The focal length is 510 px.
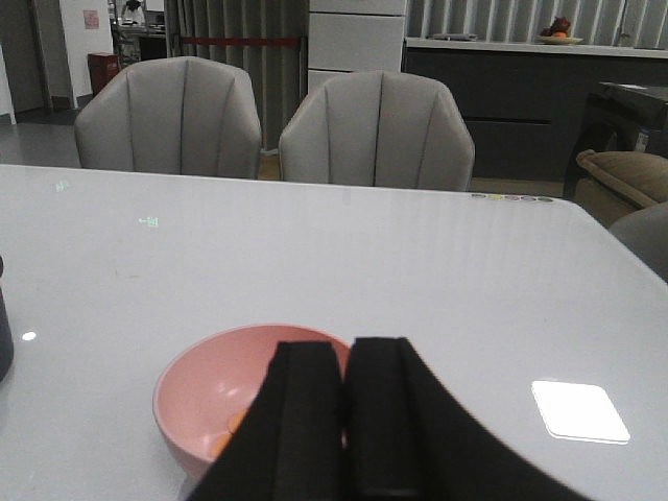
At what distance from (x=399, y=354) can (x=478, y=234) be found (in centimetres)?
65.6

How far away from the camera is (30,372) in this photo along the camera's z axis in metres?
0.412

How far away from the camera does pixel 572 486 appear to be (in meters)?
0.331

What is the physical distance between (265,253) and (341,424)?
560 millimetres

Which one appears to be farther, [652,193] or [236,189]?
[652,193]

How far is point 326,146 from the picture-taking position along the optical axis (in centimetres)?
129.5

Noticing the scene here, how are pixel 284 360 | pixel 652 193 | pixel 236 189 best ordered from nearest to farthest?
pixel 284 360, pixel 236 189, pixel 652 193

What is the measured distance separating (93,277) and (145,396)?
0.223m

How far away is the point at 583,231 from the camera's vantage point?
758 mm

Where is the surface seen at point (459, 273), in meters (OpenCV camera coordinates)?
(0.152, 0.042, 0.610)

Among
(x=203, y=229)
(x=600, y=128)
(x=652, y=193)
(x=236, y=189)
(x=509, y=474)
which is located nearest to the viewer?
(x=509, y=474)

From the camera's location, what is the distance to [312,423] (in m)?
0.083

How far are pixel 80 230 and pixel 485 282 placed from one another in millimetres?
523

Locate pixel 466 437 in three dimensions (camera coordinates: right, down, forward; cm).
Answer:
(2.0, 3.0, 7.8)

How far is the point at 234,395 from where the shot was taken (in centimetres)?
36.8

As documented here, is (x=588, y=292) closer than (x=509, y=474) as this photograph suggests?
No

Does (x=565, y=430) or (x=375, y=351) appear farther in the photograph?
(x=565, y=430)

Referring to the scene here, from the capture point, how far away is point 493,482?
6.7cm

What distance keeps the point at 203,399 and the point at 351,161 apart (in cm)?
102.6

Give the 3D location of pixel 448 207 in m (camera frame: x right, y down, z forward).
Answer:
(0.190, -0.051, 0.835)

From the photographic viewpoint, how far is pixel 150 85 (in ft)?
4.476

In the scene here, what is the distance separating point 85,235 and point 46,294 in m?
0.158

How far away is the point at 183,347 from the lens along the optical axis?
1.482 feet
